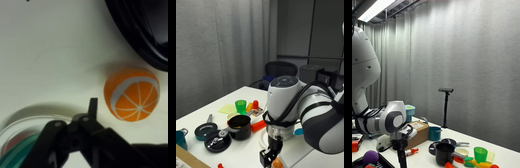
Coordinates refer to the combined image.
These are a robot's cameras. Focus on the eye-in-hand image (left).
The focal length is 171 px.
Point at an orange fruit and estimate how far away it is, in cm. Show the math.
Location: (133, 97)
Endpoints: (104, 94), (159, 94)
Span in pixels = 159 - 104 = 55 px
Actual span ≈ 5.5 cm
Depth = focal length * actual span / span in pixels = 171 * 5.5 / 55 = 17.1 cm
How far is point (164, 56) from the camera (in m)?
0.150
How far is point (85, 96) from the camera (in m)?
0.204
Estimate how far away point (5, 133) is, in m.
0.223
